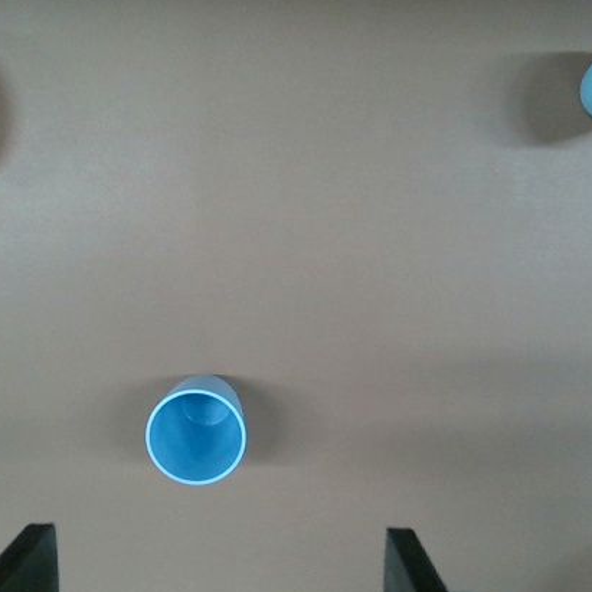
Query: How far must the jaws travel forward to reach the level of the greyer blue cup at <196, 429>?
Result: 36.5 centimeters.
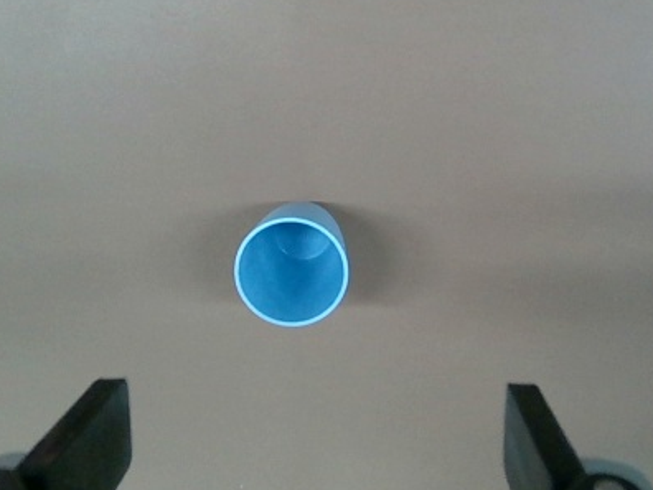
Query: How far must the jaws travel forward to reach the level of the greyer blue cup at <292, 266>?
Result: 36.2 centimeters.
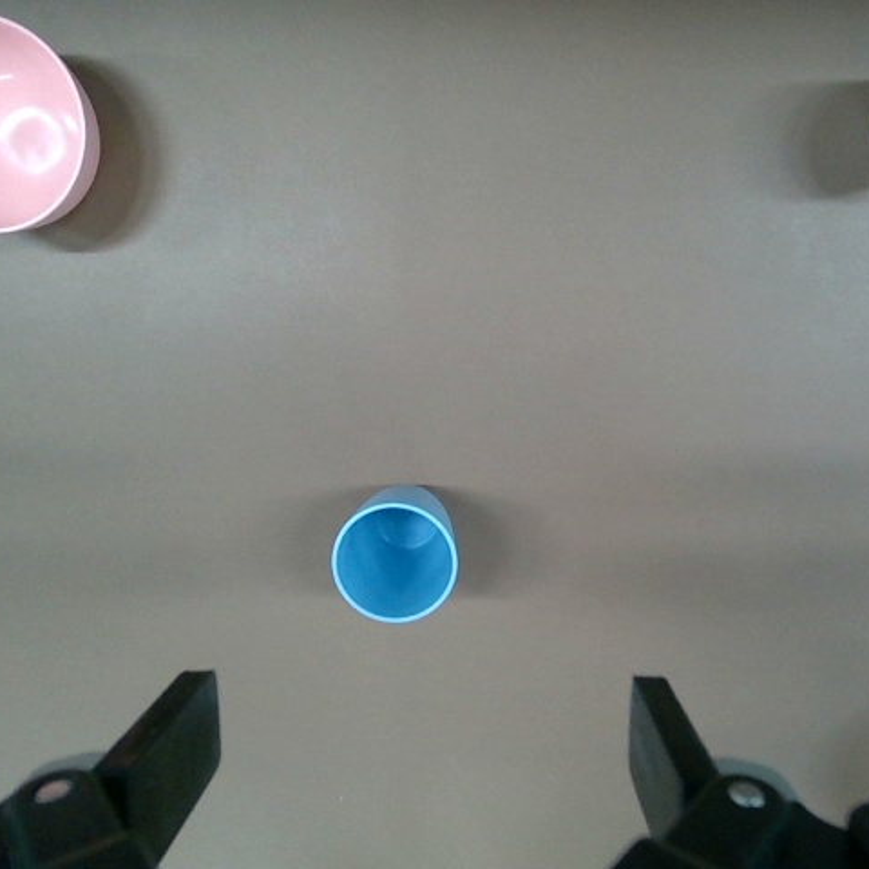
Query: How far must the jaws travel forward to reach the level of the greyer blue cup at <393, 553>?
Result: 36.5 centimeters.
